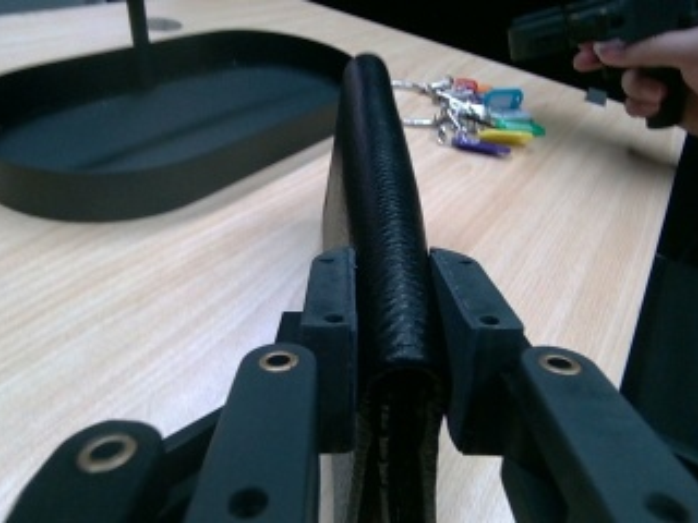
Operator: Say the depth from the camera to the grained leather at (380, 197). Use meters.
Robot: 0.136
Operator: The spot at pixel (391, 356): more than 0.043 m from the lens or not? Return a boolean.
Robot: true
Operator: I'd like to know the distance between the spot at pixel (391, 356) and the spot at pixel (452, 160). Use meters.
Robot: 0.299
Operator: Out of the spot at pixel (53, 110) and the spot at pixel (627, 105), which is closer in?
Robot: spot at pixel (53, 110)
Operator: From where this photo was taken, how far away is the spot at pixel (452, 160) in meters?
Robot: 0.358
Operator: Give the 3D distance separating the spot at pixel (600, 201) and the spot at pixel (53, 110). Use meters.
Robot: 0.391
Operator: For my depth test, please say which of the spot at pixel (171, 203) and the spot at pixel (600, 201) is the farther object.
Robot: spot at pixel (600, 201)
